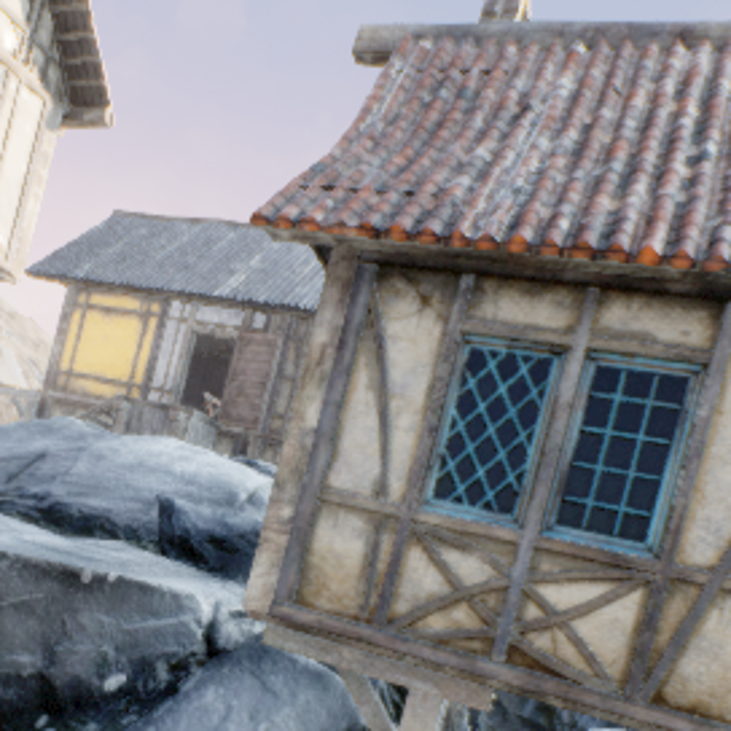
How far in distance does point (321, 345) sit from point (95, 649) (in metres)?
3.21

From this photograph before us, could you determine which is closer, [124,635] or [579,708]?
[579,708]

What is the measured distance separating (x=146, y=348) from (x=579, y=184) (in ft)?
50.2

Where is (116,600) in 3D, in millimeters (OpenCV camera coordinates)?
(-2132, 2021, 7000)

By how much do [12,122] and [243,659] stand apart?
1020cm

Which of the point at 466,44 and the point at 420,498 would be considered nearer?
the point at 420,498

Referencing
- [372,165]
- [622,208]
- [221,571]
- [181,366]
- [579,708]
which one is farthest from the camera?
[181,366]

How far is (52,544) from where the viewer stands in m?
7.38

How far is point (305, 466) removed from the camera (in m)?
6.88

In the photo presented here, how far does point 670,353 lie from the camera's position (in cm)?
658

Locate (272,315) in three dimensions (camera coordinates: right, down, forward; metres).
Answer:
(-2.24, -1.05, 20.50)

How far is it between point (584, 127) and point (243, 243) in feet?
52.3

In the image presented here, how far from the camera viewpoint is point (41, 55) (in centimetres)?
1471

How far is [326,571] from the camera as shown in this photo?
6597 mm

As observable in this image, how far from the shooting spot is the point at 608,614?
619cm

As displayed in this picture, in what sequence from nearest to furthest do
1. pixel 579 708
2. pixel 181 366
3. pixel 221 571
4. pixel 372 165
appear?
pixel 579 708
pixel 372 165
pixel 221 571
pixel 181 366

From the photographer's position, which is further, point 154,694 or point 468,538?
point 154,694

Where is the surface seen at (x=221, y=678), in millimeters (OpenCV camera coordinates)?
(-1292, 2874, 7490)

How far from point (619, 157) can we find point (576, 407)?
2120 millimetres

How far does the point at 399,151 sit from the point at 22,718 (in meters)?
5.86

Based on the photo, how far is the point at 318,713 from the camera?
7746mm

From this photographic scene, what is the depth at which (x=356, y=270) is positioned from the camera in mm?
7249

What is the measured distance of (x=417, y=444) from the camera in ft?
22.1
